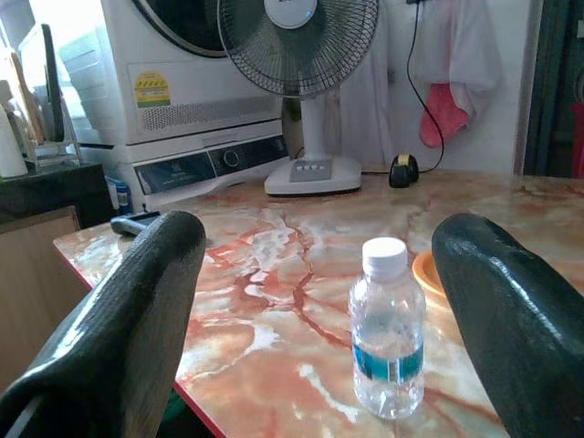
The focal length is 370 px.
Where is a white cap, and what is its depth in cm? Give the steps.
Pixel: (384, 253)
Endpoints: (362, 257), (407, 257)
Apparent size = 407 - 362 = 45 px
Real size ~ 2.9 cm
Depth = focal length * real size / apparent size = 370 * 2.9 / 45 = 23.8 cm
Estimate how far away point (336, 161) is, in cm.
92.5
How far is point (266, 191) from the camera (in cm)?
87.7
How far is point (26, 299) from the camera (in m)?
0.92
